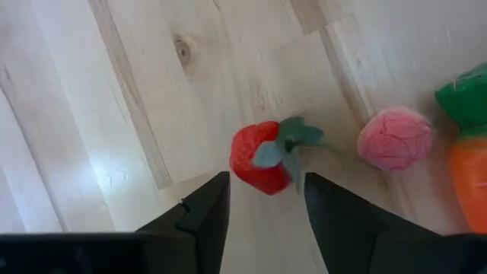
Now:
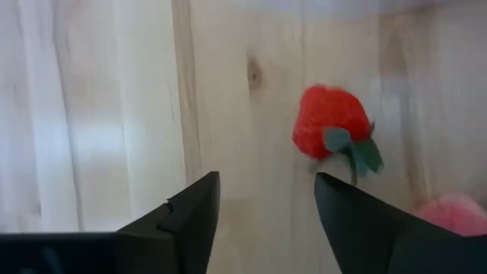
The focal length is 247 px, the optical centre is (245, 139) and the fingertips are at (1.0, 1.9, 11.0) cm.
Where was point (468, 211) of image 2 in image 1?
[398, 116]
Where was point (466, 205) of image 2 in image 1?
[398, 111]
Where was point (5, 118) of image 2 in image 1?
out of view
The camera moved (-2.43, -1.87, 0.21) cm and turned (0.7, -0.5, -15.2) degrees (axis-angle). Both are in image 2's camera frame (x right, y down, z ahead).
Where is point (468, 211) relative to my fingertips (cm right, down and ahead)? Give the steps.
In image 1: (398, 116)
Lens distortion: small
With the camera's turn undone = (398, 116) rotated by (-0.7, 0.5, 15.2) degrees = (401, 160)
Disparity in x = 401 − 468 = -67 px
Pixels from centre = 401 − 245 = 156 px
Depth = (focal length × move right − pixels from centre × move ahead) / disparity = (247 × (-2.43) − 156 × 0.21) / (-67) = (-600.21 − 32.76) / (-67) = -632.97 / (-67) = 9.4 cm
Right of the camera = (x − centre x) × depth / focal length = (468 − 245) × 9.4 / 247 = 8.5 cm
Down from the camera = (y − centre y) × depth / focal length = (211 − 139) × 9.4 / 247 = 2.7 cm
Offset = (right, down, depth) − fingertips = (8.5, 2.7, 9.4) − (1.0, 1.9, 11.0) = (7.5, 0.8, -1.6) cm
Between the fingers? no
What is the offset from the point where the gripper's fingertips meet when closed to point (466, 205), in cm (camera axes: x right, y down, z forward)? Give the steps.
In image 1: (398, 111)
Lens distortion: small
With the camera's turn undone = (398, 111) rotated by (-0.7, 0.5, 15.2) degrees = (403, 155)
Disparity in x = 403 − 466 = -63 px
Pixels from centre = 403 − 245 = 158 px
Depth = (focal length × move right − pixels from centre × move ahead) / disparity = (247 × (-2.43) − 158 × 0.21) / (-63) = (-600.21 − 33.18) / (-63) = -633.39 / (-63) = 10.1 cm
Right of the camera ≈ 9.2 cm
Down from the camera ≈ 2.7 cm
Offset = (right, down, depth) − fingertips = (9.2, 2.7, 10.1) − (1.0, 1.9, 11.0) = (8.2, 0.8, -0.9) cm
Between the fingers? no
